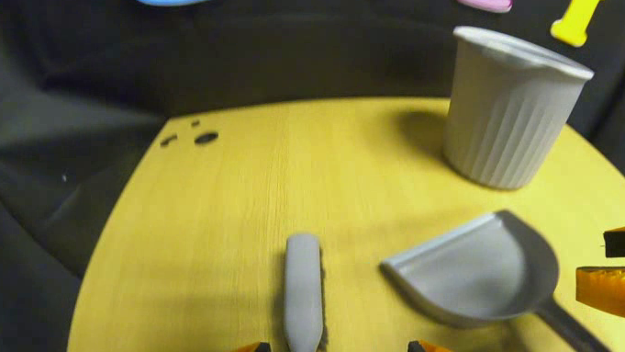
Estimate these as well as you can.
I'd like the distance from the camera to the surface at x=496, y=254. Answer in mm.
Roughly 258 millimeters.
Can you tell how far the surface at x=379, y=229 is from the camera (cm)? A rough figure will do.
Around 30 centimeters.
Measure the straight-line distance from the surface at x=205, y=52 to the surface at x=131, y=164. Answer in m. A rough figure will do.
It comes to 0.29 meters.
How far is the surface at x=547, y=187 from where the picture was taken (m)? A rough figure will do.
0.34 meters, roughly.
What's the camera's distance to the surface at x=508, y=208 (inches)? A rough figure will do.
Its depth is about 12 inches.
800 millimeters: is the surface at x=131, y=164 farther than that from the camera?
Nope
